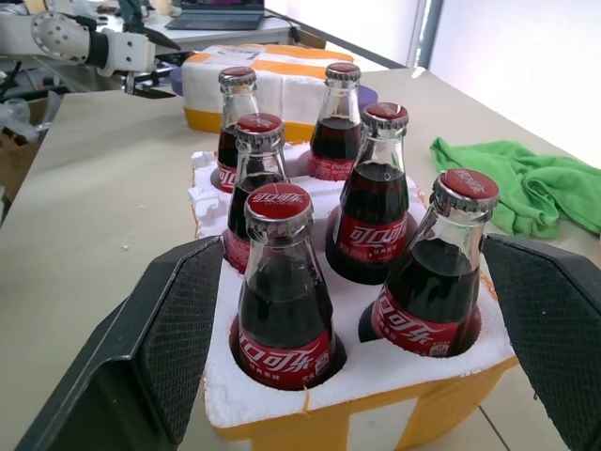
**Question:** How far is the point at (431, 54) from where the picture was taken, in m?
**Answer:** It's about 1.163 m away.

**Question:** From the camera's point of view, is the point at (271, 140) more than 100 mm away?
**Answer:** yep

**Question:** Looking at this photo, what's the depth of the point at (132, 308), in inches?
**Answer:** Approximately 2.5 in.

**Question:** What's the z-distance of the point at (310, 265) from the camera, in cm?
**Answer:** Somewhere near 16.5 cm.

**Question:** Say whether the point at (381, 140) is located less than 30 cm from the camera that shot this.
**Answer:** yep

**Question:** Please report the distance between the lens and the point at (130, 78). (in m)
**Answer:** The camera is 0.548 m from the point at (130, 78).

